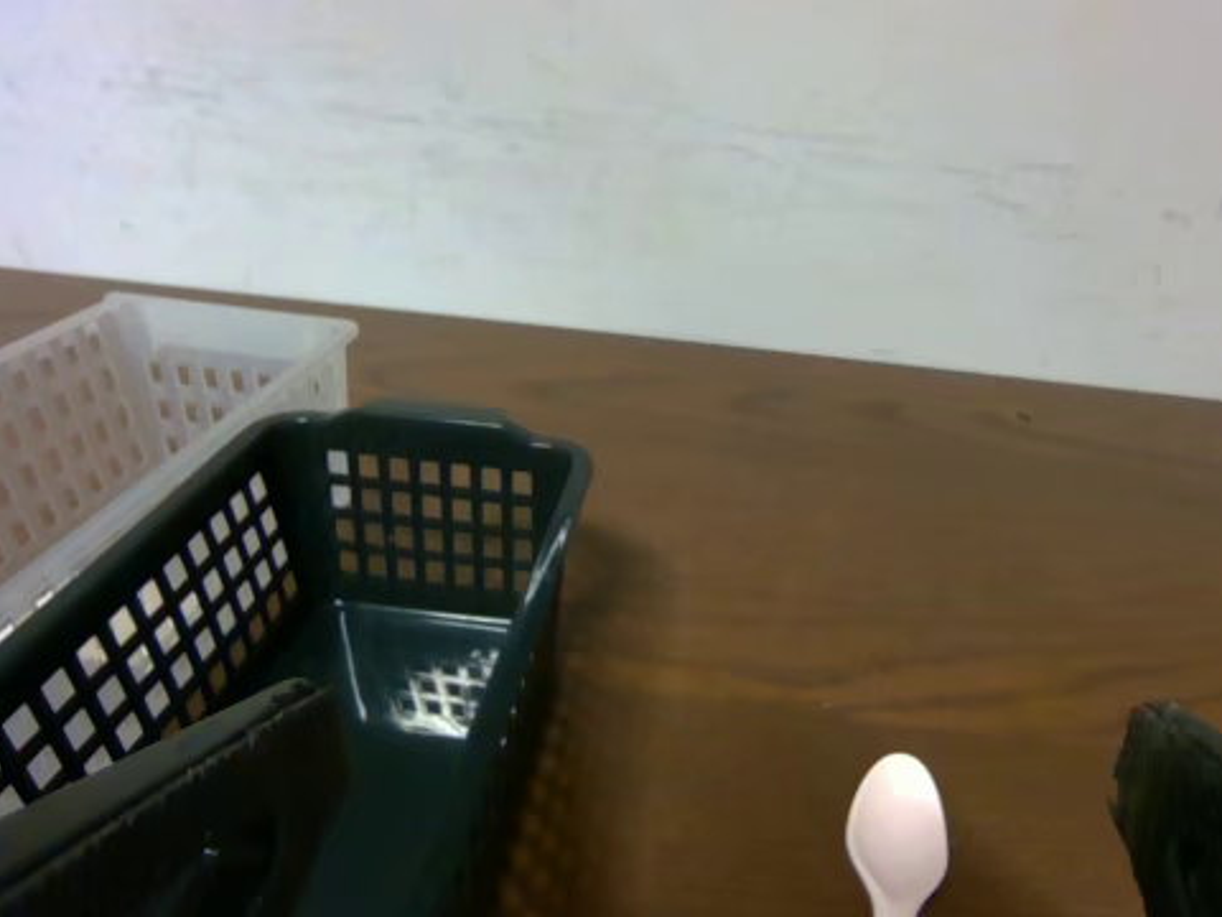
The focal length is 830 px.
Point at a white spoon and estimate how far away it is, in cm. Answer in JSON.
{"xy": [897, 816], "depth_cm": 28.3}
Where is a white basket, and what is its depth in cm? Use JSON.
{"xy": [77, 421], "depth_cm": 35.2}
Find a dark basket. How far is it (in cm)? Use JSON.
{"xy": [350, 559], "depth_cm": 34.9}
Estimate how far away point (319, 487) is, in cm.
32.9
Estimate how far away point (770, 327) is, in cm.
61.4
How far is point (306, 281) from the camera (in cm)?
61.4
